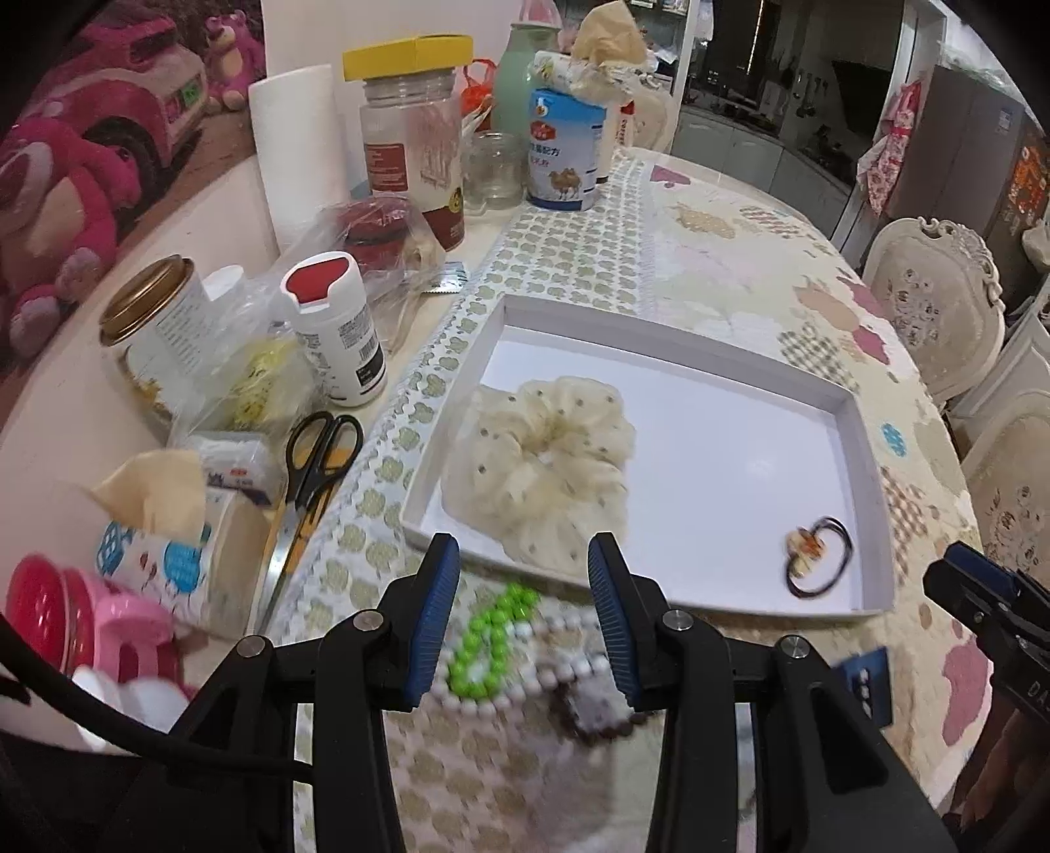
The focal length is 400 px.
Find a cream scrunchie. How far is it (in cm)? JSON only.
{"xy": [533, 475], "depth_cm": 22.6}
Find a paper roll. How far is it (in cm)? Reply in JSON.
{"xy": [296, 143], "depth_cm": 23.8}
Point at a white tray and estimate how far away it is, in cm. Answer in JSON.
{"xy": [749, 448], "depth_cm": 27.9}
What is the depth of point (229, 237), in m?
0.256
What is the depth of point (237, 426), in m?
0.227
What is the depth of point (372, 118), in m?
0.276
